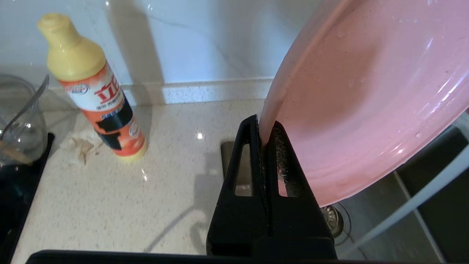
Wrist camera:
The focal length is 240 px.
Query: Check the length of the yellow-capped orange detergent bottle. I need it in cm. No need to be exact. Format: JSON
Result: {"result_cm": 22}
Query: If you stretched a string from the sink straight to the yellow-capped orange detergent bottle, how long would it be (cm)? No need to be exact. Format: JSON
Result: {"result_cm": 73}
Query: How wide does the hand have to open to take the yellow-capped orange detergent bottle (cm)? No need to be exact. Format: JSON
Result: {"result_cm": 6}
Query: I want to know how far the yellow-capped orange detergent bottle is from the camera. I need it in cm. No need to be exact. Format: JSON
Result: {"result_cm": 28}
